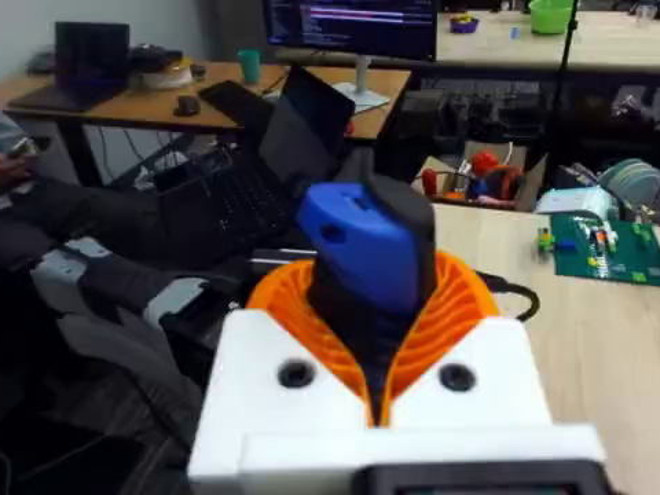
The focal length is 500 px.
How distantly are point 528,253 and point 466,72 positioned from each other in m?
1.577

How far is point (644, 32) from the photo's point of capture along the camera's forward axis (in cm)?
247.9

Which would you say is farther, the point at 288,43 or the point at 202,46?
the point at 202,46

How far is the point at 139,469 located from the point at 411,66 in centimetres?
181.7

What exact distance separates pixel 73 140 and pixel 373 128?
1.590 metres

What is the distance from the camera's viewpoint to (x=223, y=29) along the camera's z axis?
125.93 inches

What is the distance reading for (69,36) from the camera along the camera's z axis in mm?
1815

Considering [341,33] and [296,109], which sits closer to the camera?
[296,109]

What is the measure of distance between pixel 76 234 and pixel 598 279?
717 millimetres

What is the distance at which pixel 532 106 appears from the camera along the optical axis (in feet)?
9.785

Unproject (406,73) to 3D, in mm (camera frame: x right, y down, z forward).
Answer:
(288, -656, 1870)

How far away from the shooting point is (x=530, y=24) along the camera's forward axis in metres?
2.650

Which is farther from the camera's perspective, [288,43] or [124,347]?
[288,43]

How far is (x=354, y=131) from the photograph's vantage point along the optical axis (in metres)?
1.460

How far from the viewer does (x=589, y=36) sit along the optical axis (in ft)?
7.983

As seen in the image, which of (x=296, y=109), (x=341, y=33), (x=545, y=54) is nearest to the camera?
(x=296, y=109)

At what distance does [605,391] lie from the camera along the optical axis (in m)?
0.587

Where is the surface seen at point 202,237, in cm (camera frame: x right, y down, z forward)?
(-22.1, -1.8, 89.5)

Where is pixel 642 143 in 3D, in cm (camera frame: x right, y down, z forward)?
(148.9, -49.5, 230.0)

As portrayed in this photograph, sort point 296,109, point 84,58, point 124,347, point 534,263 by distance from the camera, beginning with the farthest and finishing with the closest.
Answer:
point 84,58 > point 296,109 > point 534,263 > point 124,347

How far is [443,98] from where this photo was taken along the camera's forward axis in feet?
9.616

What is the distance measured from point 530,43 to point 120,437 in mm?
2359

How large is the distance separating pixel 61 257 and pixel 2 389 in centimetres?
156.8
